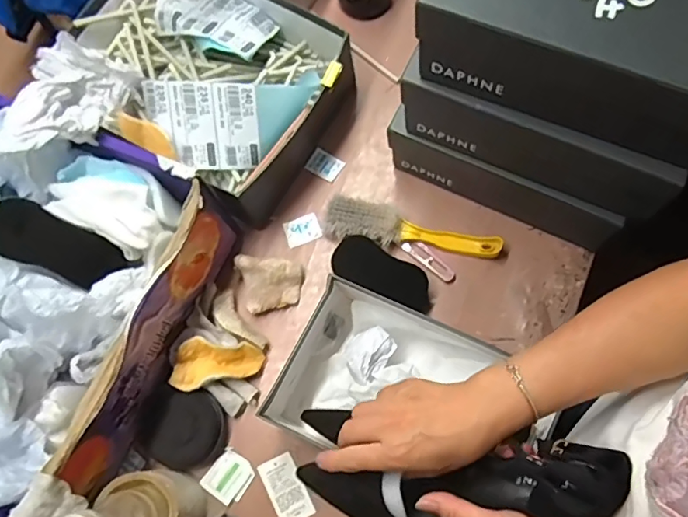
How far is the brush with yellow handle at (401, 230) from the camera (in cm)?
67.1
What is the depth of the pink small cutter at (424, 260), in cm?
68.1
